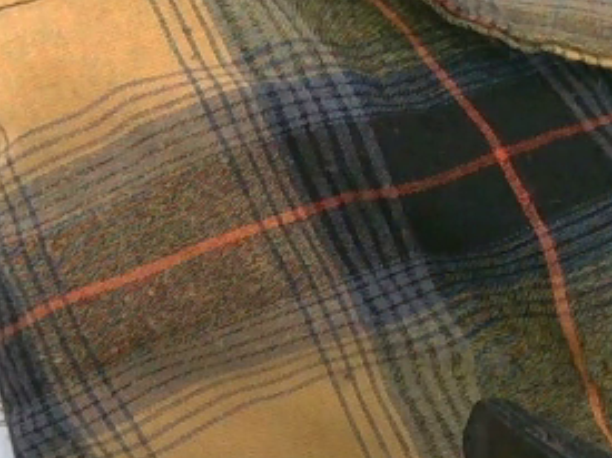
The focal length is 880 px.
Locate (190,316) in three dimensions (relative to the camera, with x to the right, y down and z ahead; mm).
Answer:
(-21, 16, 155)

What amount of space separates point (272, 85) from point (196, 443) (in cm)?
6.7

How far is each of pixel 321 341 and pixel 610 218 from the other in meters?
0.057

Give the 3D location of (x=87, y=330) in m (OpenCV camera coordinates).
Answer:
(-0.039, 0.018, 0.153)

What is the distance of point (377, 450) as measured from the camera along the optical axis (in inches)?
6.43

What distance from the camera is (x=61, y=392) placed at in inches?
5.98

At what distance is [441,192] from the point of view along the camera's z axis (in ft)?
0.532

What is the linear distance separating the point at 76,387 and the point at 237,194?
0.045 m

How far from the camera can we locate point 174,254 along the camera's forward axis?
15.6 cm

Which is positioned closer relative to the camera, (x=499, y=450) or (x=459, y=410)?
(x=499, y=450)

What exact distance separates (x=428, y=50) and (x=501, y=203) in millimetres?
35

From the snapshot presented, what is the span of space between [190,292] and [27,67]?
0.054m

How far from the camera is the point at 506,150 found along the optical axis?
6.58 inches

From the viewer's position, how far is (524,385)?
171 millimetres

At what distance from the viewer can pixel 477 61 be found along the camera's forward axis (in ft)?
0.585

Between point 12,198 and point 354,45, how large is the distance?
0.071 metres

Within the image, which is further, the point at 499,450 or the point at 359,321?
the point at 359,321

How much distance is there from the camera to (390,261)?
0.163 meters

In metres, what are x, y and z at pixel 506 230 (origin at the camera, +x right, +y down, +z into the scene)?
(0.035, 0.001, 0.163)

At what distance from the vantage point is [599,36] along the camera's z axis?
0.180 meters
